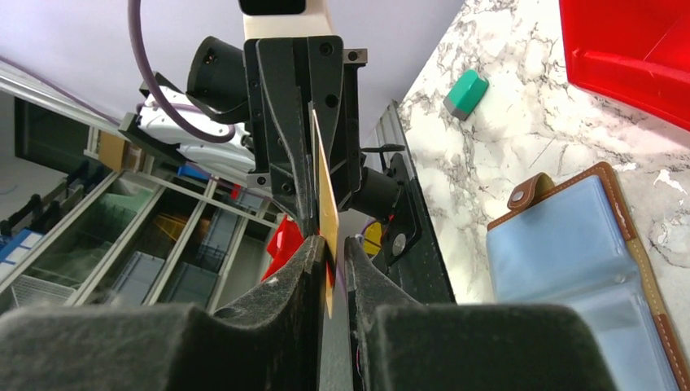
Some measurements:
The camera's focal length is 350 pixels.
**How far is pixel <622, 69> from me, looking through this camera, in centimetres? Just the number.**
19.7

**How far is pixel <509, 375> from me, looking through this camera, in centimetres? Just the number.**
2.9

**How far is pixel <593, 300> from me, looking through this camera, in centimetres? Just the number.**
19.7

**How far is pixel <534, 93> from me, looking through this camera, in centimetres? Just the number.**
32.6

